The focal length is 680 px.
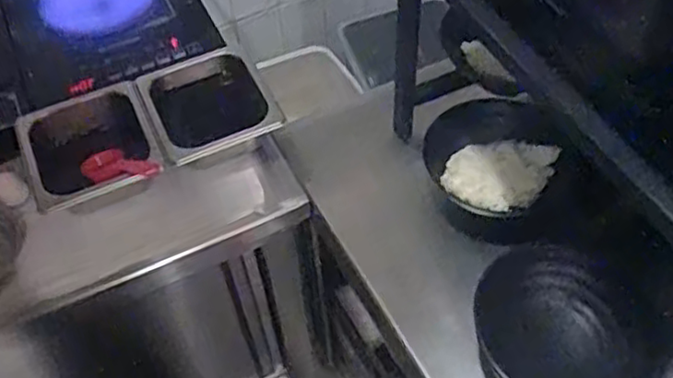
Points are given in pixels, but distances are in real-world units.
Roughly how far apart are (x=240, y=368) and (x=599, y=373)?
778 mm

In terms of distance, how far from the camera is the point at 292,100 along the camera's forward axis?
139.8 cm

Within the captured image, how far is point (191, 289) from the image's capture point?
1.200 metres

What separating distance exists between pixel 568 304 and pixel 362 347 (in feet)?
2.139

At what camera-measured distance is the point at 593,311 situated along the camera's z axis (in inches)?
29.95

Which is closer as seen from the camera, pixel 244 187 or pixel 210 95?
pixel 244 187

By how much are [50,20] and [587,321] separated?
2.661ft

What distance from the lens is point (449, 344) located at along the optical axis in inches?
52.18

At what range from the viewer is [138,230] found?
0.865 meters

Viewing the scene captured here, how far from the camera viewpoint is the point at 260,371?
4.441 ft

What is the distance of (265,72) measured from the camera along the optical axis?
4.509ft

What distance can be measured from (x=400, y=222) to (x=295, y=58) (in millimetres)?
404

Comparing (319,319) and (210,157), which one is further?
(319,319)

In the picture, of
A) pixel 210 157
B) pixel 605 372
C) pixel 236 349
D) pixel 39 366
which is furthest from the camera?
pixel 236 349

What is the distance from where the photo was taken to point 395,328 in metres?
1.345

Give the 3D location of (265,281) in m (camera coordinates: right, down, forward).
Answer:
(-0.131, 0.169, 1.242)

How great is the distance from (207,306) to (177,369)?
0.161 meters

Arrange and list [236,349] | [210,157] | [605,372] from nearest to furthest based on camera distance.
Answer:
[605,372] < [210,157] < [236,349]

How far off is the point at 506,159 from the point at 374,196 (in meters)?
0.452

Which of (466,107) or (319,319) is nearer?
(466,107)

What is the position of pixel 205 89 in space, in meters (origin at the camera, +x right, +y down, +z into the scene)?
(-0.192, -0.145, 0.993)

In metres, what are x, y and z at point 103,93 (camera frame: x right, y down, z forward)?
(-0.321, -0.132, 0.938)

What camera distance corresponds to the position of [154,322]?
1.225 m
